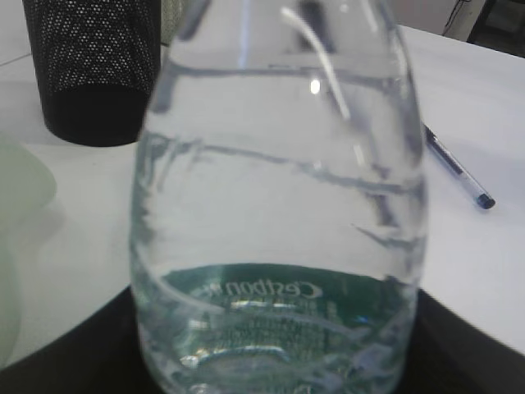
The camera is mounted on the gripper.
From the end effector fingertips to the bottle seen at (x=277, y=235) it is 11 cm.
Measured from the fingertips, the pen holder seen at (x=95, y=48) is 18 cm away.
